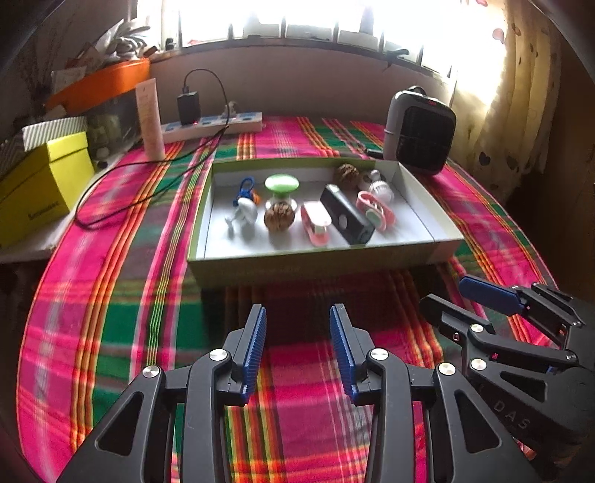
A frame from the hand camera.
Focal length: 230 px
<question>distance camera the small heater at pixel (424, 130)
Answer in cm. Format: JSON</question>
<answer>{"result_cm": 26.9}</answer>
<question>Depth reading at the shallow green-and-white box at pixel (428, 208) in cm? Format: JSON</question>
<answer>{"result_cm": 22.7}</answer>
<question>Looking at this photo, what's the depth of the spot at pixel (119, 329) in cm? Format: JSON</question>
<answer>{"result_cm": 13.5}</answer>
